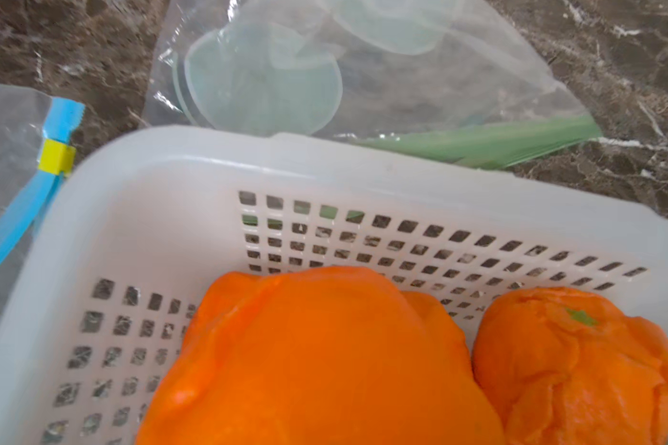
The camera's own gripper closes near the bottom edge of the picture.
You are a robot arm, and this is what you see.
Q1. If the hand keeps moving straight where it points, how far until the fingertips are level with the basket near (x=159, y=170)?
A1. 1.9 inches or so.

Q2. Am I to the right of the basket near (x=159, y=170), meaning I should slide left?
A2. yes

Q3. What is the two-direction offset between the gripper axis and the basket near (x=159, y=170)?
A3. It's 2.2 inches to the left and 2.4 inches up.

